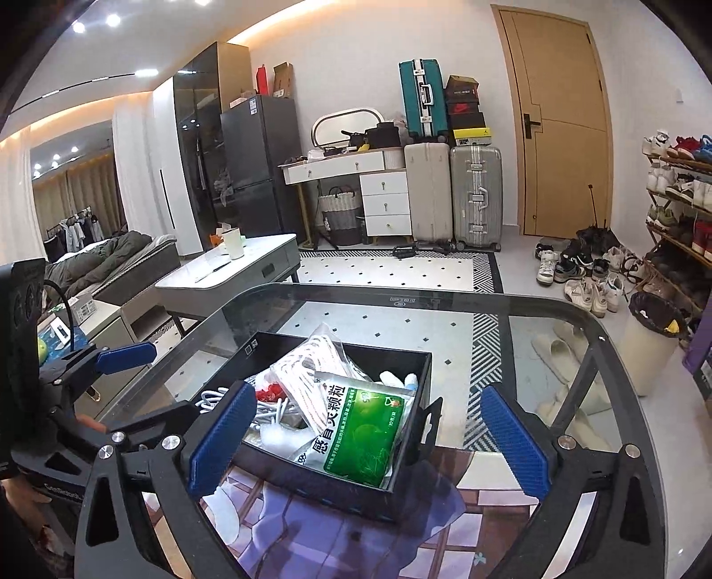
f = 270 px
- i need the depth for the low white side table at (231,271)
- 0.96 m
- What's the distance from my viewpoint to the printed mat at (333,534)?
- 0.15 m
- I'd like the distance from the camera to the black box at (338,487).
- 0.13 m
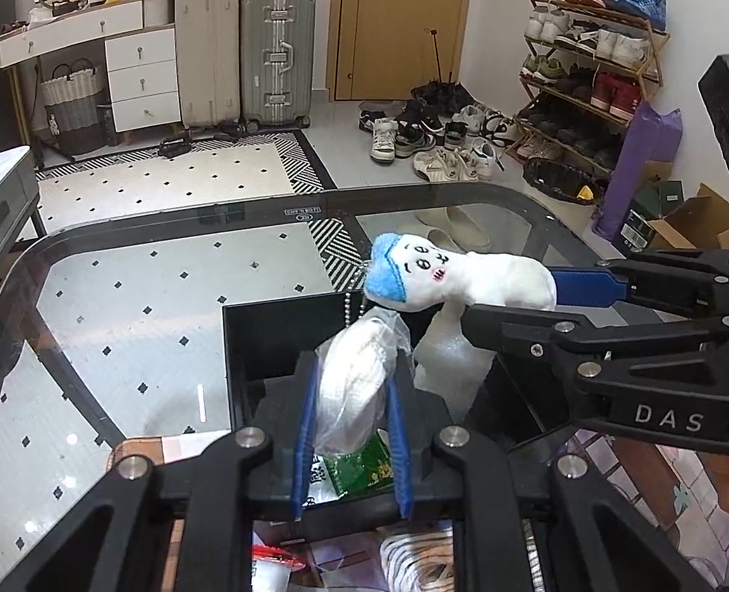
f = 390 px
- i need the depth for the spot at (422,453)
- 0.07 m
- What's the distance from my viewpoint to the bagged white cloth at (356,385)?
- 0.11 m
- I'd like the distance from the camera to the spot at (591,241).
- 1.30 m
